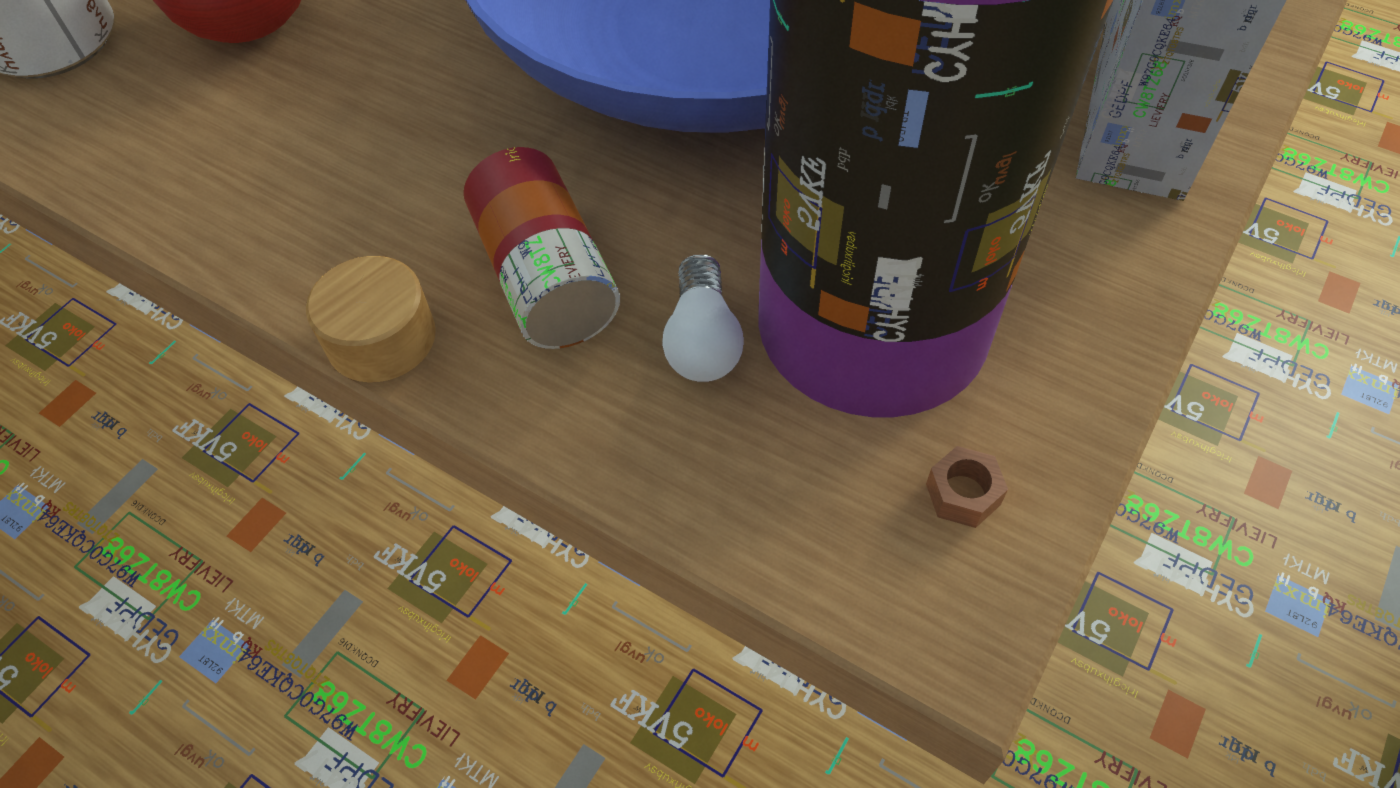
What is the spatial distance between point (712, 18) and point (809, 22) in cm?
21.6

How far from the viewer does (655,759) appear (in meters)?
0.892

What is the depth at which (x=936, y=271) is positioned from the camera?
0.272 m

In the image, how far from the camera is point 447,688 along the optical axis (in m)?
0.929

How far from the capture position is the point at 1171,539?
990mm

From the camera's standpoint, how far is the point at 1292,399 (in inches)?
42.14

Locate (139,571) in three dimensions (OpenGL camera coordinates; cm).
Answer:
(-52.2, -16.5, -99.6)

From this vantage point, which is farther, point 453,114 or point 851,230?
point 453,114

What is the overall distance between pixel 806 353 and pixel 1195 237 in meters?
0.153

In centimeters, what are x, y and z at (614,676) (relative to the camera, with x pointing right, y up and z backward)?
(-7.4, -24.6, -93.2)

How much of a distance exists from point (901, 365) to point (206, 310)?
0.236 metres

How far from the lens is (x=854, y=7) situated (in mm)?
214

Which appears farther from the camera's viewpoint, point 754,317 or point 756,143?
point 756,143

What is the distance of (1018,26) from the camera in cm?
21.0

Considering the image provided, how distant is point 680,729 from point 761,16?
2.120ft

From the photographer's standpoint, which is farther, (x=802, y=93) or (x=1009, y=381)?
(x=1009, y=381)

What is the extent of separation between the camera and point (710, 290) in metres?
0.335
